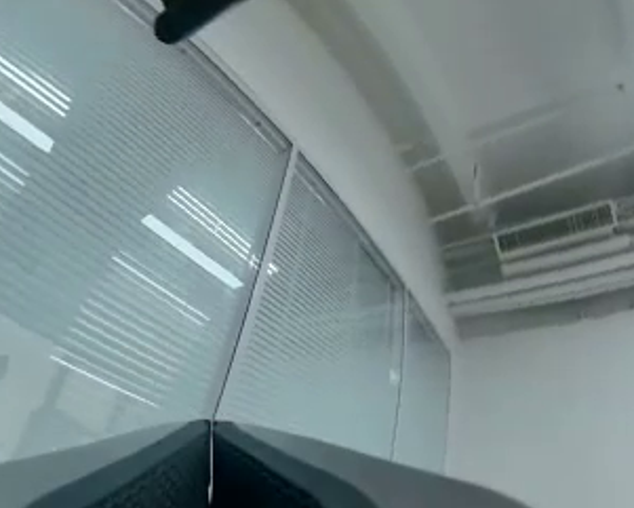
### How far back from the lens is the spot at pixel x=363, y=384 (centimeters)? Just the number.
125.9

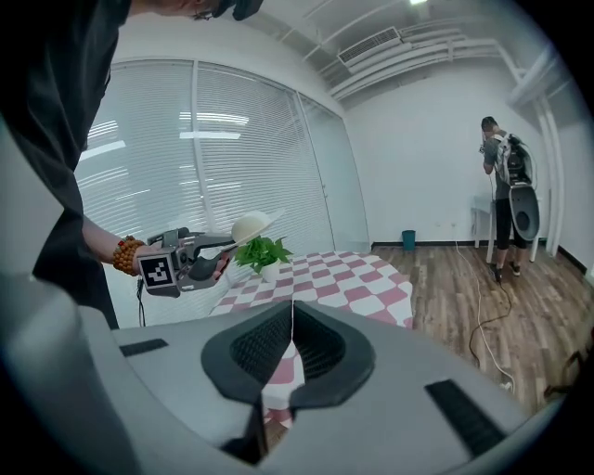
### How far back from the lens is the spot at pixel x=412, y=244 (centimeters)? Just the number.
178.3

